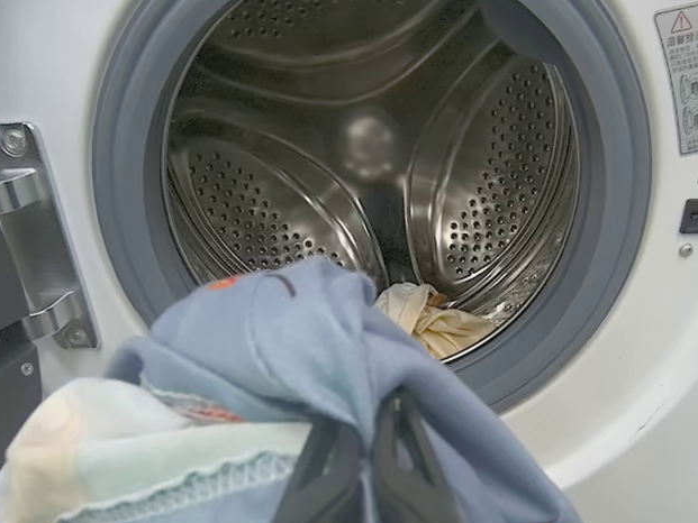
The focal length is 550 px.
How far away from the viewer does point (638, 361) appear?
1.218 ft

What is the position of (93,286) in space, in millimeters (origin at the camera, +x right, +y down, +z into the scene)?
(-158, 16, 353)

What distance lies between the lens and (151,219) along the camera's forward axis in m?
0.346

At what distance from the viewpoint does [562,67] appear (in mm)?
313

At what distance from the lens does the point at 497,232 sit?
2.298ft

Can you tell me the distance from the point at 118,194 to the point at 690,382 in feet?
1.271

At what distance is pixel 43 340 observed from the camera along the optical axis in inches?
14.11

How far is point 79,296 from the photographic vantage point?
1.151ft

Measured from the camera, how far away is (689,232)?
33.9 cm

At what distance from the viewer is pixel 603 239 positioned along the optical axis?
341 mm

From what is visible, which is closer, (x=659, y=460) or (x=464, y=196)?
(x=659, y=460)

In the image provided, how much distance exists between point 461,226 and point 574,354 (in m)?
0.341

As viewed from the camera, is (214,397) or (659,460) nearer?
(214,397)

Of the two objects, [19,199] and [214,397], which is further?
[19,199]

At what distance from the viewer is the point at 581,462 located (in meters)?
0.389

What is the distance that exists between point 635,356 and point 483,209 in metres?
0.343

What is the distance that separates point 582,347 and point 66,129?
0.347m

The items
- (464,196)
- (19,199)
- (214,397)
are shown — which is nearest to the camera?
(214,397)

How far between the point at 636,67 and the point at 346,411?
0.988 feet

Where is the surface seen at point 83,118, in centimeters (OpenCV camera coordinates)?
(-14.4, -7.7, 31.4)

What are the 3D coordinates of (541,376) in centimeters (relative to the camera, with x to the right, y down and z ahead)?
(13.5, 8.2, 37.8)

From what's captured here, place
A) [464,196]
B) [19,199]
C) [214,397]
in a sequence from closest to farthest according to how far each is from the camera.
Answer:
[214,397], [19,199], [464,196]

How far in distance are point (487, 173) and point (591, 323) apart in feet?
1.120
